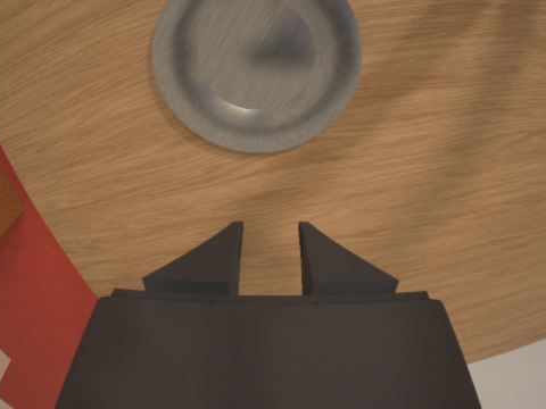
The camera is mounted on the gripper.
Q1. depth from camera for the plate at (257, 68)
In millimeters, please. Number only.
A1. 308

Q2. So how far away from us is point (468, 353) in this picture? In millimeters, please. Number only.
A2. 594

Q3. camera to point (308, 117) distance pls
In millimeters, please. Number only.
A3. 326

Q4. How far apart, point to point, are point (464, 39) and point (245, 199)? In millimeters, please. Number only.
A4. 296

